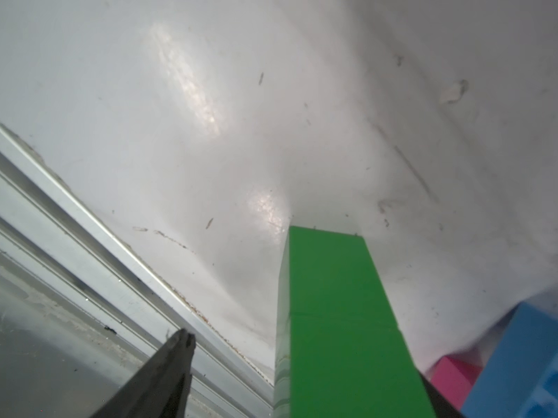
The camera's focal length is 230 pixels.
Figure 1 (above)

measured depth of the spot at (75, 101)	3.0 inches.
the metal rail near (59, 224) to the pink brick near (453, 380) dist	8.6 inches.
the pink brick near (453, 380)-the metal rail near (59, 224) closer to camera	The metal rail.
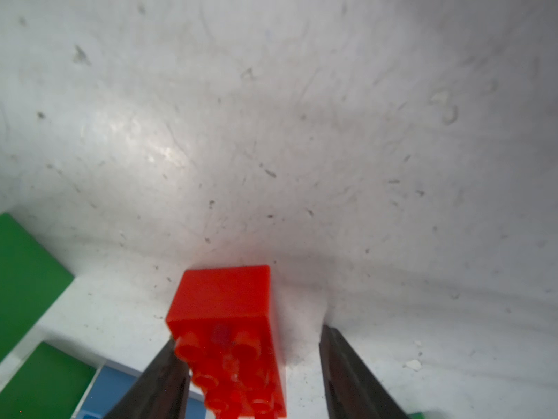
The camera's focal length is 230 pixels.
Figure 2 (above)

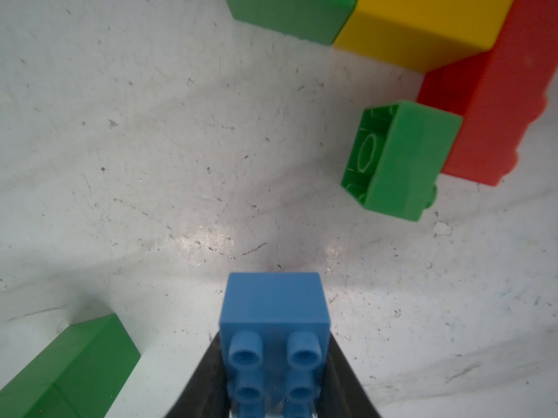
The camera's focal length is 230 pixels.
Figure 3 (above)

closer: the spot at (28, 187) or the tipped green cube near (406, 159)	The tipped green cube near (406, 159).
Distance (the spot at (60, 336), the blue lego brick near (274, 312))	5.2 inches.
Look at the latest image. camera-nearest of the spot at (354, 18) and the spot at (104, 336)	The spot at (354, 18).
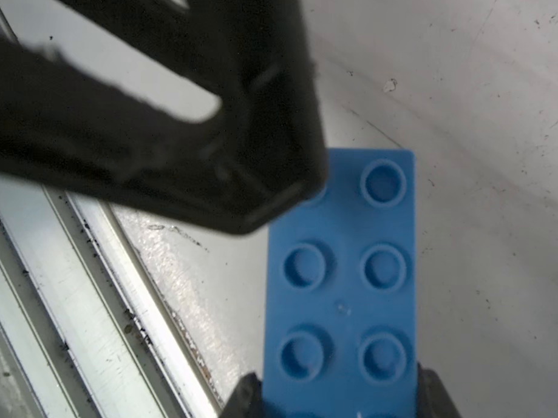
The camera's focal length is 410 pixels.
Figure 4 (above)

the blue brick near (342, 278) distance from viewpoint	3.5 inches.
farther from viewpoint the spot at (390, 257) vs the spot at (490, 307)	The spot at (490, 307).
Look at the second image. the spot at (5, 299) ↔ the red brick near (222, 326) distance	2.7 inches.
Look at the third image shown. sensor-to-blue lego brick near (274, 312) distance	2.9 inches.
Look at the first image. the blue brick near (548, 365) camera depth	3.9 inches.
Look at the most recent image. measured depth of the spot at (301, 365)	3.5 inches.
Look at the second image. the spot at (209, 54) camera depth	2.0 inches.
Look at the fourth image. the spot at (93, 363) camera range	7.6 inches.
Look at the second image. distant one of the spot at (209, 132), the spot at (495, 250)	The spot at (495, 250).
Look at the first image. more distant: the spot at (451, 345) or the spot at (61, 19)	The spot at (451, 345).
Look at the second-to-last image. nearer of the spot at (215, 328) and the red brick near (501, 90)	The red brick near (501, 90).
